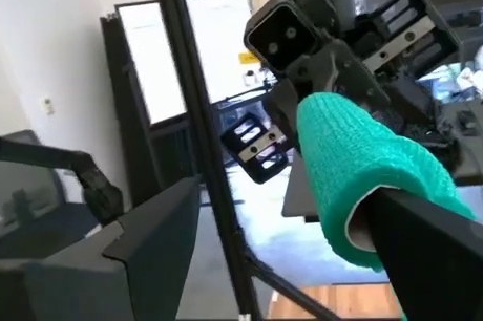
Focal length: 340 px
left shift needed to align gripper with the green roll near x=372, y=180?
no

